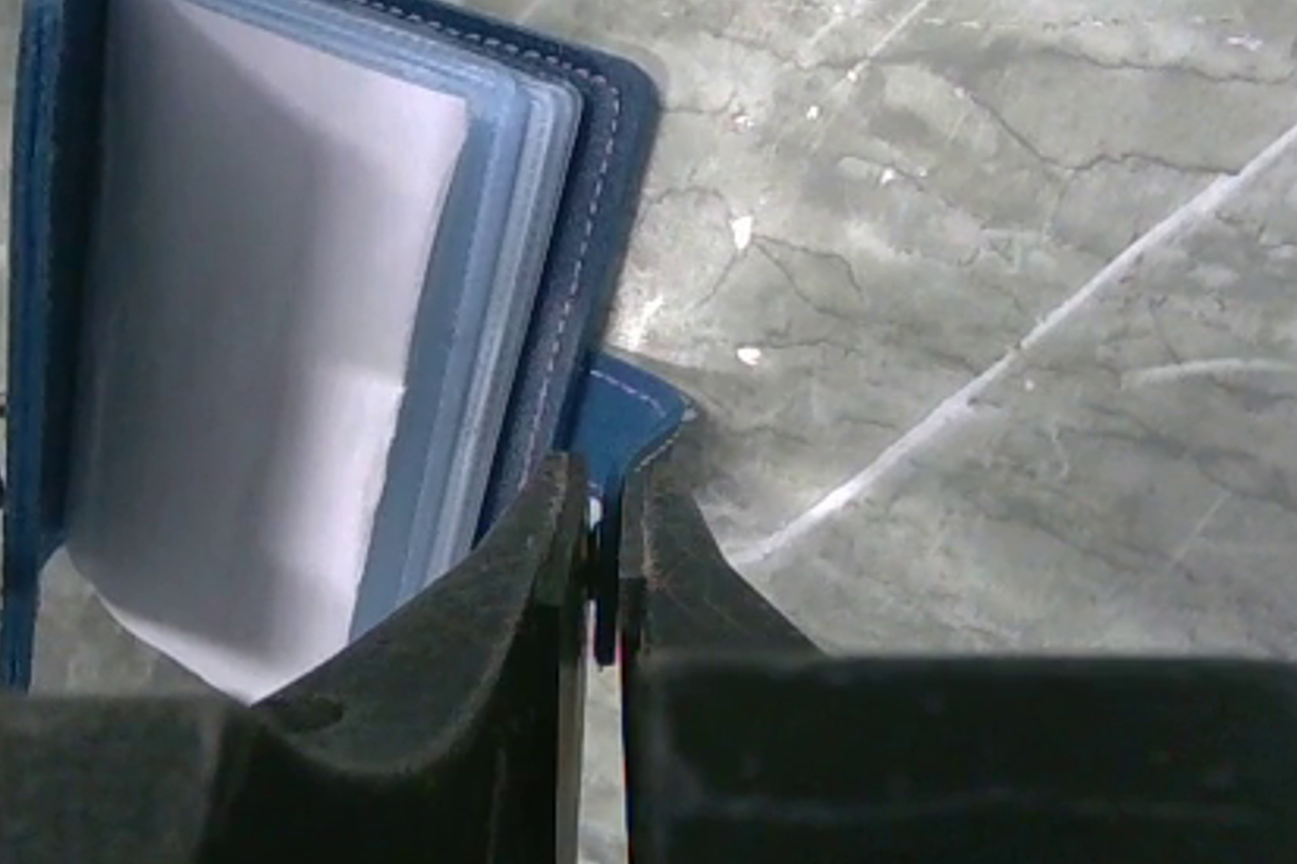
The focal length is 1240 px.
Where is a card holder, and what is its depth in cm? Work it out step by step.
Position in the image: (321, 202)
Endpoints: (12, 302), (599, 320)
Size in the image = sqrt((599 - 12)**2 + (320 - 302)**2) = 587 px
Physical size ~ 8.2 cm
Distance from the camera = focal length * physical size / size in the image = 1240 * 8.2 / 587 = 17.3 cm
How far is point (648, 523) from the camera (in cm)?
11.9
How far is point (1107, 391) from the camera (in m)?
0.161
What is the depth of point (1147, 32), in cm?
14.7
